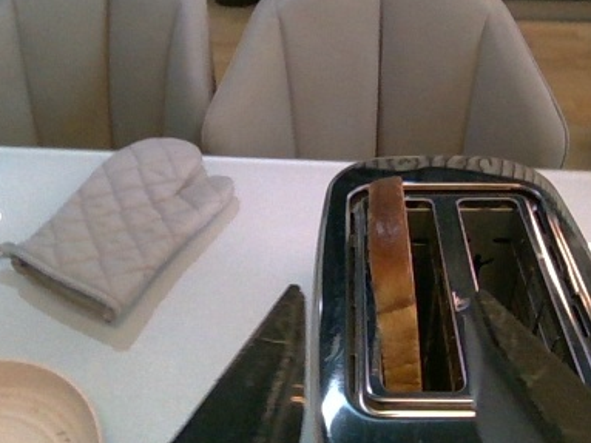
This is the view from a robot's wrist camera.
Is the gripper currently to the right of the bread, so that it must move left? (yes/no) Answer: no
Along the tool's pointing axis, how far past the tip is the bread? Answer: Looks like 5.9 in.
